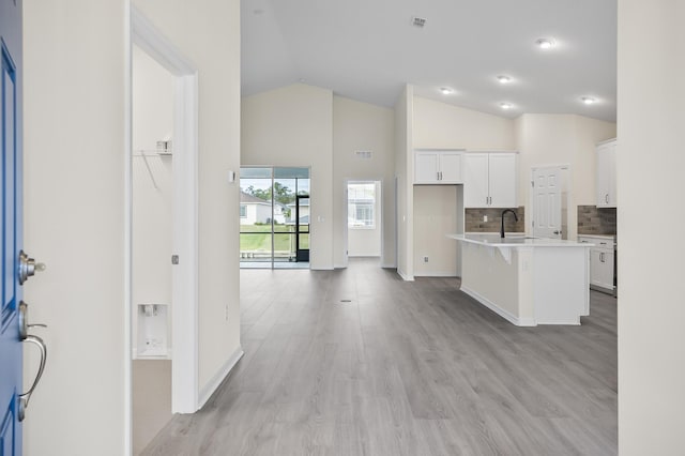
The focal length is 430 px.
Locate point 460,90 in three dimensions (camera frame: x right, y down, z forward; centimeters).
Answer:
(212, -246, 777)

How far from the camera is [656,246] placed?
154 cm

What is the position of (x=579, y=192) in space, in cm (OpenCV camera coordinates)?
(409, -62, 750)

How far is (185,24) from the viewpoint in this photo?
258 cm

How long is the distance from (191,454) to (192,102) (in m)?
1.99

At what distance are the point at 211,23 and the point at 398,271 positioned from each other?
7.03 metres

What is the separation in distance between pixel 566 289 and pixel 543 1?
302cm

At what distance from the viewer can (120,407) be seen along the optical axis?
1.75 meters

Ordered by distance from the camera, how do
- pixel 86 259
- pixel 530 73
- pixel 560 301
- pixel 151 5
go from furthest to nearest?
pixel 530 73 → pixel 560 301 → pixel 151 5 → pixel 86 259

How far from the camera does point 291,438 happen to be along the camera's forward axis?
234cm

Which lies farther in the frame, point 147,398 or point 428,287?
point 428,287

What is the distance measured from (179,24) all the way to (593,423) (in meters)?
3.29

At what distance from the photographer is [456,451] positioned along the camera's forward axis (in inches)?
86.5

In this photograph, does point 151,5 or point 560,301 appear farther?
point 560,301

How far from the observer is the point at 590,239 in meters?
7.23

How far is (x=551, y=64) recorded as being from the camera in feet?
19.1

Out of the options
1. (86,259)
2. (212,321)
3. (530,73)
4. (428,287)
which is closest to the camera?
(86,259)

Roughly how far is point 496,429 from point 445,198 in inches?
273

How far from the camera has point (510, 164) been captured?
843 cm

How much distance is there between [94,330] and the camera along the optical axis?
157 centimetres

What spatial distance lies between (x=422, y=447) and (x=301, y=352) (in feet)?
5.91

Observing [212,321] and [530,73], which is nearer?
[212,321]

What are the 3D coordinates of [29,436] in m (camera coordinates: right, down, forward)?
(-0.87, 0.58, 1.20)
